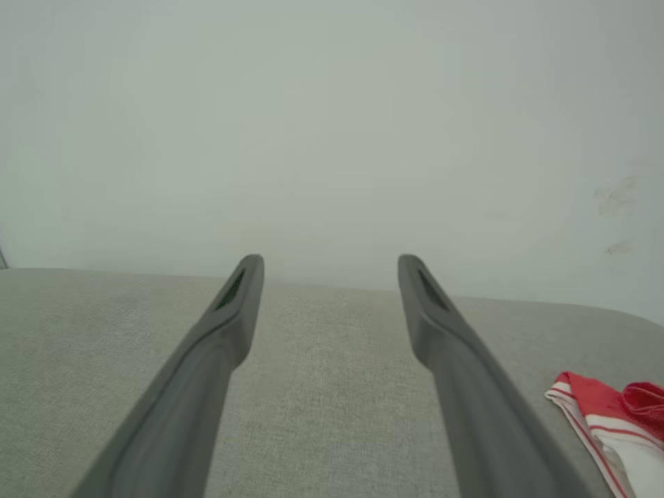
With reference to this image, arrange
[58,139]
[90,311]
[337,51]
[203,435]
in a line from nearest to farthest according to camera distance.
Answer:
[203,435] < [90,311] < [337,51] < [58,139]

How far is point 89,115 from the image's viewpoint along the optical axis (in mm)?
669

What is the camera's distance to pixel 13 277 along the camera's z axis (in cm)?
54.4

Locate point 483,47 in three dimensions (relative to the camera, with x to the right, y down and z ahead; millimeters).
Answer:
(233, -311, 511)

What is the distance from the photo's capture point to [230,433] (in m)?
0.257

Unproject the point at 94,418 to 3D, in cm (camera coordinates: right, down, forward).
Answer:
(-19.5, 13.9, 26.9)

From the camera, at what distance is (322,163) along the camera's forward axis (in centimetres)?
61.6

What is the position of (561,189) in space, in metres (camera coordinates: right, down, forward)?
(0.384, -0.101, 0.561)

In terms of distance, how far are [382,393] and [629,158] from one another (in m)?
0.560

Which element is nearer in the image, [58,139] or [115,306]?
[115,306]

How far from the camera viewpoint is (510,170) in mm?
565

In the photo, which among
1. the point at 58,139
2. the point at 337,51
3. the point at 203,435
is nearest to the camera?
the point at 203,435

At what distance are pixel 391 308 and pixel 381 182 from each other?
0.865 feet

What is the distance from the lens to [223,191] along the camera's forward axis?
0.672 meters

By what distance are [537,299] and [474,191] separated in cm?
24.3

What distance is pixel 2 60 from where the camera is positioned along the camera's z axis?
0.660 m

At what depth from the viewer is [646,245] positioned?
1.862 feet

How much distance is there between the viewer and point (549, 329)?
1.303 feet

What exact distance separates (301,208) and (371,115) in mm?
210

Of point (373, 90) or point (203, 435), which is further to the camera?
point (373, 90)

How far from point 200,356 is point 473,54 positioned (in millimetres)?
604

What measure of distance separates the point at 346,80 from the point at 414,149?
16.2 cm

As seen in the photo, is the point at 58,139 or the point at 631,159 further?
the point at 58,139
